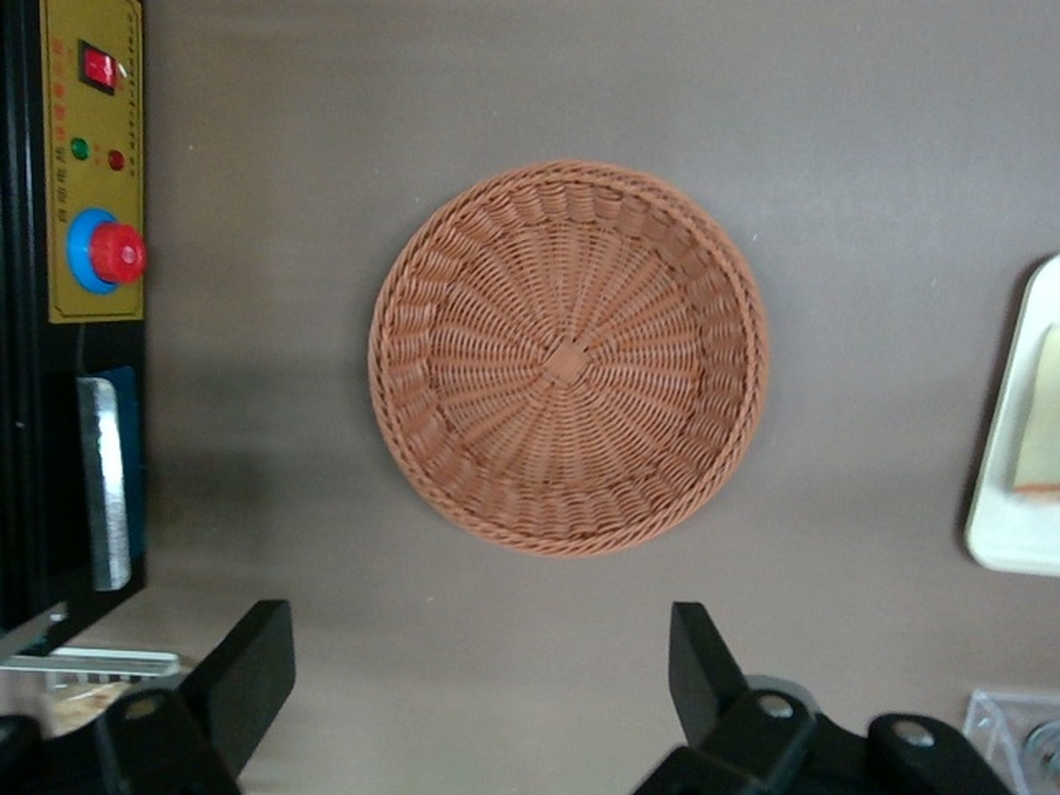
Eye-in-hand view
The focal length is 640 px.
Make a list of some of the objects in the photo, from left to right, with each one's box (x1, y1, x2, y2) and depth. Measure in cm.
- clear plastic container: [0, 648, 182, 737]; 57.4 cm
- black control box: [0, 0, 147, 659]; 42.0 cm
- round wicker basket: [369, 161, 767, 556]; 51.5 cm
- white tray: [967, 257, 1060, 575]; 54.6 cm

